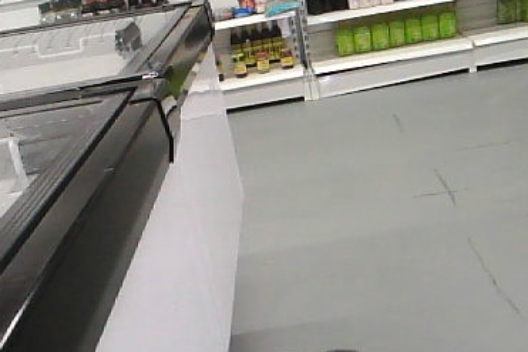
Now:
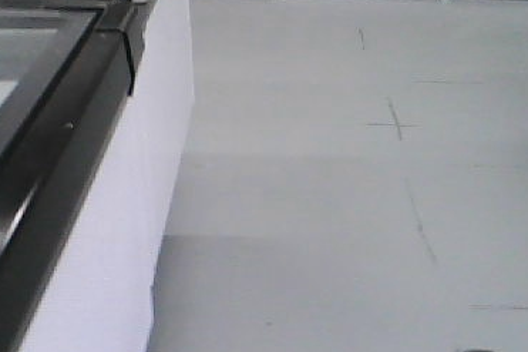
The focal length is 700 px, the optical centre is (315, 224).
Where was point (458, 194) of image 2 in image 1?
[526, 243]
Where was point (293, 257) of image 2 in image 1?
[368, 331]
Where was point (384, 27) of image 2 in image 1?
[418, 109]
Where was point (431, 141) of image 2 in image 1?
[487, 200]
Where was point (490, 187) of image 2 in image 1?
out of view
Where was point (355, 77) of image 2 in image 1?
[398, 157]
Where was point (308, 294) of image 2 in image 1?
out of view
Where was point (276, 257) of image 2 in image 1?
[351, 334]
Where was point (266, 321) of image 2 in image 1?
out of view
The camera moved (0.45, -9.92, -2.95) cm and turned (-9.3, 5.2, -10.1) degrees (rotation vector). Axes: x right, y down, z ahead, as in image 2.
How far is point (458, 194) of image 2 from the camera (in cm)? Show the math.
In image 1: (526, 243)
Lens distortion: small
Without the rotation = (526, 243) rotated by (9.3, -5.2, 10.1) degrees = (463, 161)
Disparity in y = 161 - 194 = -33 px
Pixels from centre = 161 - 224 = -63 px
Depth = (focal length · move down - pixels from centre · move ahead) / disparity = (700 · (-9.92) - (-63) · (-2.95)) / (-33) = (-6944 - 185.85) / (-33) = -7129.85 / (-33) = 216.1 cm
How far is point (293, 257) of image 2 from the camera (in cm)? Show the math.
In image 1: (368, 331)
Lens distortion: small
Without the rotation = (368, 331) rotated by (9.3, -5.2, 10.1) degrees = (295, 219)
Disparity in y = 219 - 257 = -38 px
Pixels from centre = 219 - 224 = -5 px
Depth = (focal length · move down - pixels from centre · move ahead) / disparity = (700 · (-9.92) - (-5) · (-2.95)) / (-38) = (-6944 - 14.75) / (-38) = -6958.75 / (-38) = 183.1 cm
